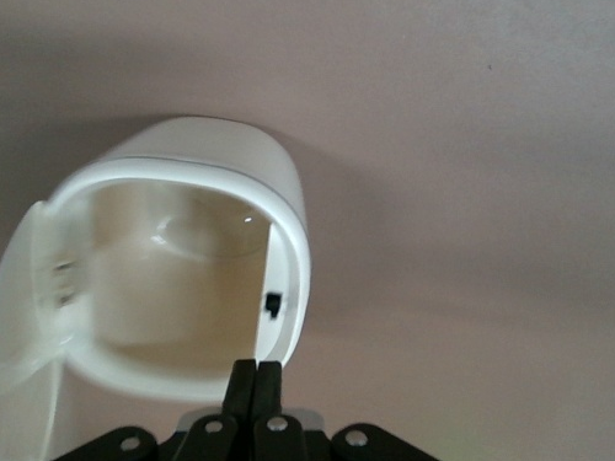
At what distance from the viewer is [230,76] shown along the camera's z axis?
30.9cm

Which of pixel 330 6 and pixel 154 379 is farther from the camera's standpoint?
pixel 330 6

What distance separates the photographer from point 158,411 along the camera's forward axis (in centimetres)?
43.4

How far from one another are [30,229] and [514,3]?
11.97 inches

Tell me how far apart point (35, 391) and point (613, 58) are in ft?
1.283

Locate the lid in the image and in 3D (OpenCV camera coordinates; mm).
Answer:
(21, 394), at (-131, 75, 214)

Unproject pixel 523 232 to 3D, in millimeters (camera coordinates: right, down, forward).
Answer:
(163, 2, 364)

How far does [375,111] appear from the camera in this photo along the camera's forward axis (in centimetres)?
32.2

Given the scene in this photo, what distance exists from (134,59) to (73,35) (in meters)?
0.042

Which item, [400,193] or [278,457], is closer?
[278,457]

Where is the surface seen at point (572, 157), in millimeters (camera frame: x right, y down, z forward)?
(188, -52, 339)

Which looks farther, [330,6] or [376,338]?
[376,338]

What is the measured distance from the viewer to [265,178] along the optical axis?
0.740 feet

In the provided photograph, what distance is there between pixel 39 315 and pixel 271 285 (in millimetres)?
109

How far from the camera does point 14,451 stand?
0.217m

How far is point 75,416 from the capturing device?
1.425 ft

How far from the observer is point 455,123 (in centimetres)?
32.7

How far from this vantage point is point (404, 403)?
1.425 ft
